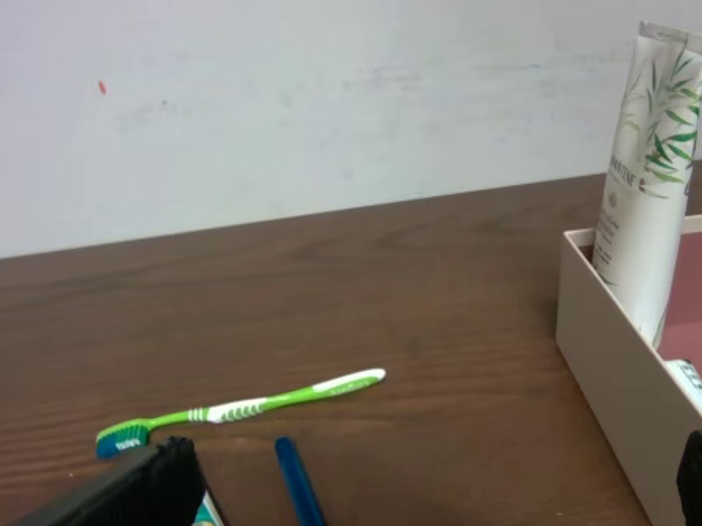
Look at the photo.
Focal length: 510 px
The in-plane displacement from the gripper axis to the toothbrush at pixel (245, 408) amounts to 12 cm left and 15 cm down.
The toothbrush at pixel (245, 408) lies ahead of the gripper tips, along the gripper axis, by 19 cm.
